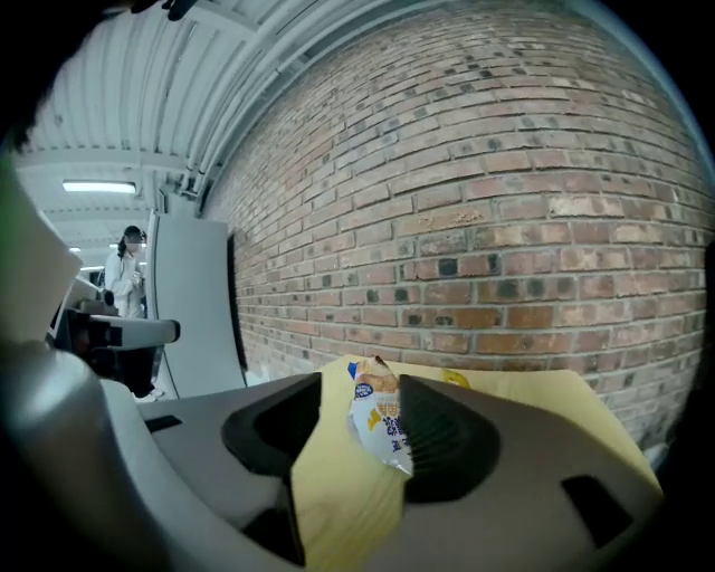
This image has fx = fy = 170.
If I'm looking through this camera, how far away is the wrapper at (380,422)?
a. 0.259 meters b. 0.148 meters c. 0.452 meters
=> b
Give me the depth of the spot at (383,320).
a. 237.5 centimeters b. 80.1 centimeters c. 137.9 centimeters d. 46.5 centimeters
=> d
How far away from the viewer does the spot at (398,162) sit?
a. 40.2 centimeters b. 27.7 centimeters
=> a
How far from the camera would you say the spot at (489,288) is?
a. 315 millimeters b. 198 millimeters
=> a
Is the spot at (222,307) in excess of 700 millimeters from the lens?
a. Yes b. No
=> a
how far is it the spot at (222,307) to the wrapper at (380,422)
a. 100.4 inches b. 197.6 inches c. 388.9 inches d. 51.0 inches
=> d
